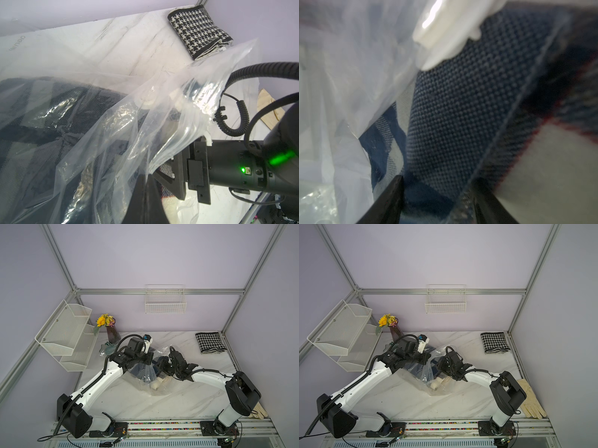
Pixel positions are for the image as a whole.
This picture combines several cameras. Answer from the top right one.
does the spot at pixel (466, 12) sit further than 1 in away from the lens Yes
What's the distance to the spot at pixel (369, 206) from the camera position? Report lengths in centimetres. Approximately 17.3 cm.
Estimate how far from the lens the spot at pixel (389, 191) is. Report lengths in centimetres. It's about 7.3 cm away.
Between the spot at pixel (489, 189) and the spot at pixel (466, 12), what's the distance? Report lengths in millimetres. The distance is about 90 mm.
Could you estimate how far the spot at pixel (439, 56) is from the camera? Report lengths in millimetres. 66 mm.
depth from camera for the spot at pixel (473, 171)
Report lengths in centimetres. Its depth is about 7.6 cm.
